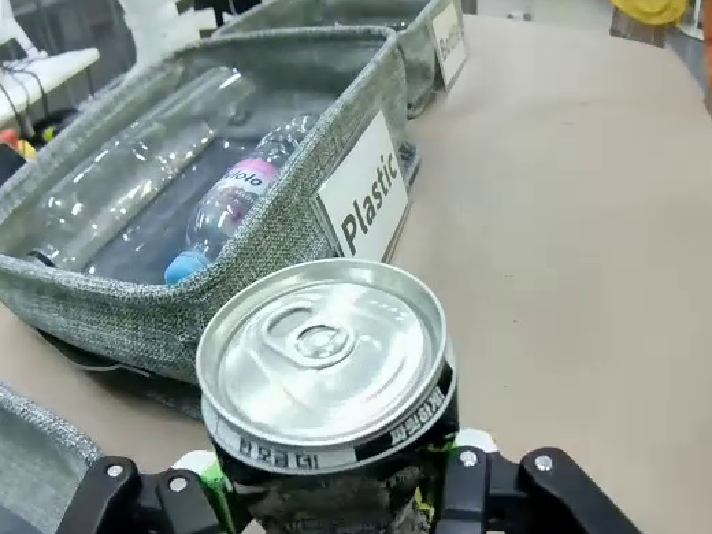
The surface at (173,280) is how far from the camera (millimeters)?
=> Relative to the camera, the surface at (173,280) sits at a depth of 260 millimeters.
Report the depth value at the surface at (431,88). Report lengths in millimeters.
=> The distance between the lens and the surface at (431,88) is 491 millimeters.
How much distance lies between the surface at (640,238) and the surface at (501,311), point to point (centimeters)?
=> Going straight from the surface at (640,238) to the surface at (501,311) covers 13.4 centimeters.
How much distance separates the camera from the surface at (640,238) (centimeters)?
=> The depth of the surface at (640,238) is 32.0 centimeters.
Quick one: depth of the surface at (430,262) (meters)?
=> The camera sees the surface at (430,262) at a depth of 0.318 meters.
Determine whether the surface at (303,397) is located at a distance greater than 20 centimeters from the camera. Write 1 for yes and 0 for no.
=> 0
